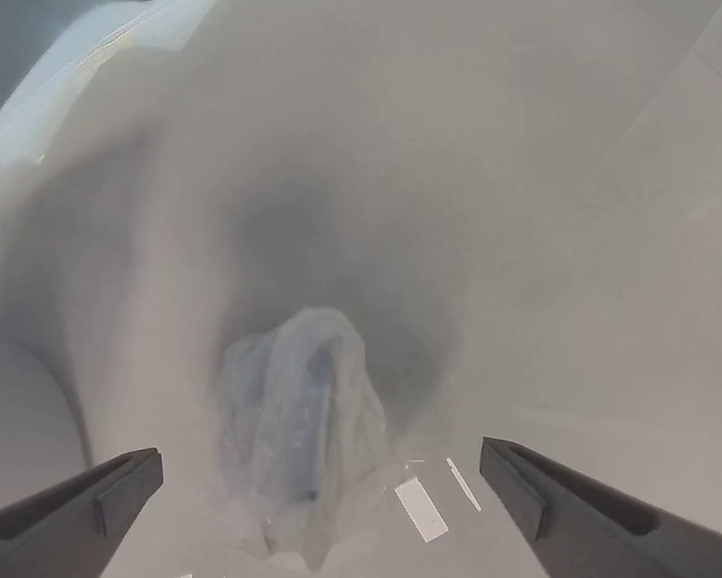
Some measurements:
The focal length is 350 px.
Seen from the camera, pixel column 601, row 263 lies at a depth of 19.3 centimetres.
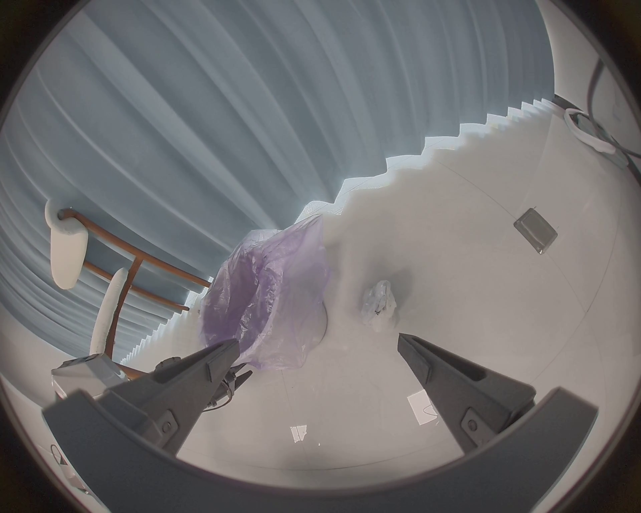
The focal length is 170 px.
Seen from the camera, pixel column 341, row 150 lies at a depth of 55.9 centimetres.
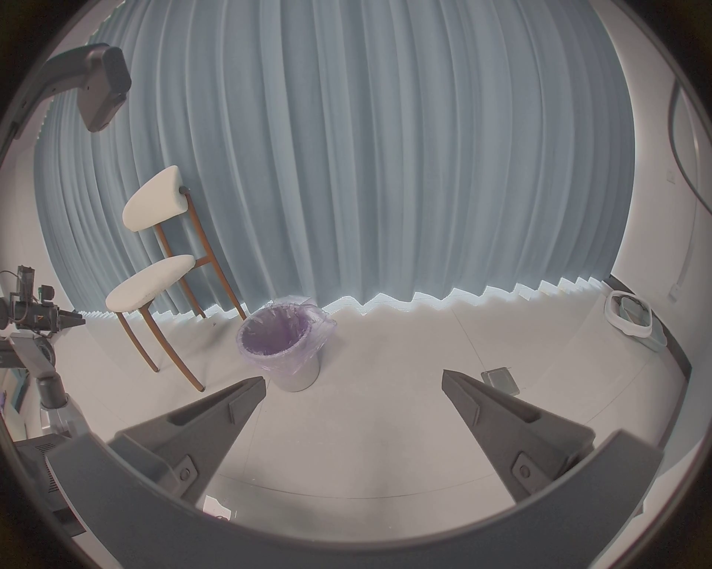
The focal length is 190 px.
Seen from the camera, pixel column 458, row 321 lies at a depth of 81.6 centimetres.
